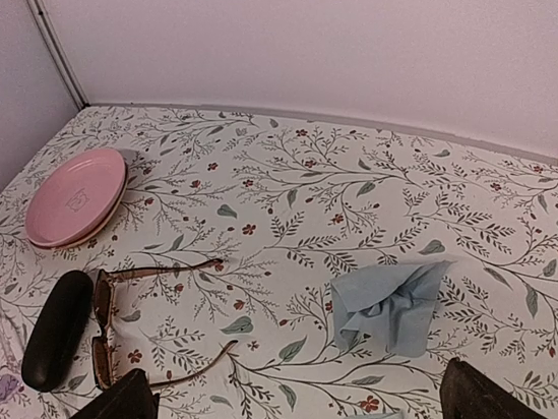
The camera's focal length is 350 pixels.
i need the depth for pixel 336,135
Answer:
51.5 centimeters
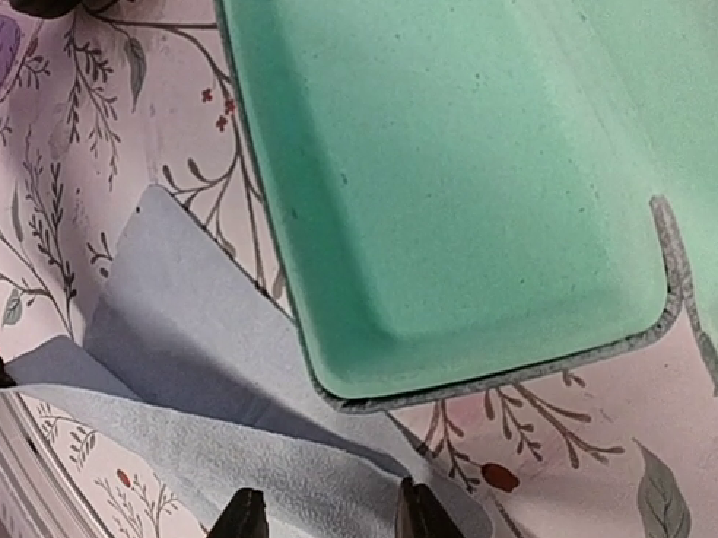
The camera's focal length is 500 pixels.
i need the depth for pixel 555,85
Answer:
8.2 centimeters
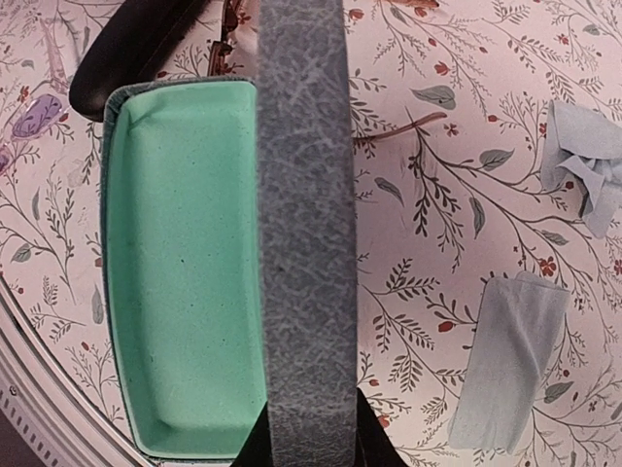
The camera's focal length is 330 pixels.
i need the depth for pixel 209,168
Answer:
13.1 centimeters
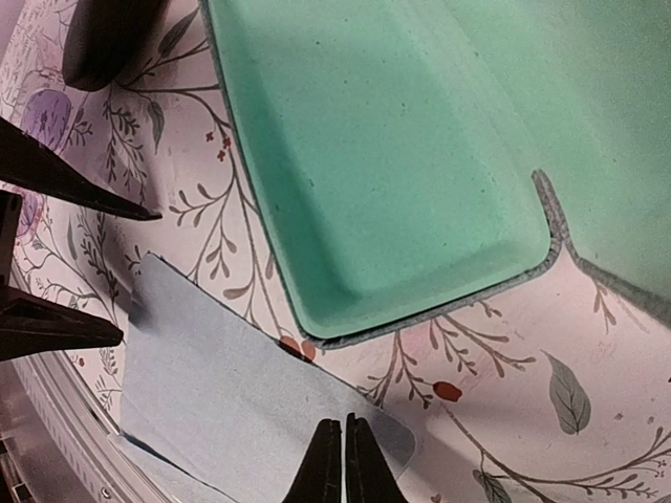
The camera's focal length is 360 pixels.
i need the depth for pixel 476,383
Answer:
8.8 centimeters
